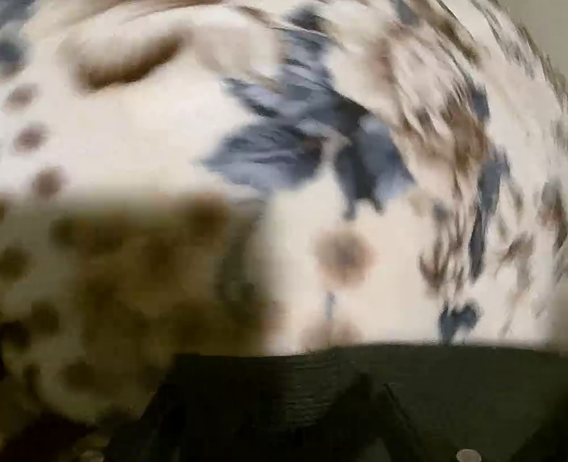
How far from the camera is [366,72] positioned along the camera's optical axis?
0.205 meters

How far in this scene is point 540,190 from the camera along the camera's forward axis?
12.33 inches

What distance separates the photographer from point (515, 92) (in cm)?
36.7

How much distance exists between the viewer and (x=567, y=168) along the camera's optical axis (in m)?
0.439

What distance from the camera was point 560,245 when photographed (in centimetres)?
32.0

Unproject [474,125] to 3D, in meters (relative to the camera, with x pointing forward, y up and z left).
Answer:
(0.260, 0.093, -0.157)

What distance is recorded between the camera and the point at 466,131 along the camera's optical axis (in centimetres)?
24.9

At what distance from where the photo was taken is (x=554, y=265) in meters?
0.294

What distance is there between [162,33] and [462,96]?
0.788ft

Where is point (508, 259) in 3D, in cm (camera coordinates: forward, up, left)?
(23.6, -1.5, -17.2)

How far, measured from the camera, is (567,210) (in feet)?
1.220
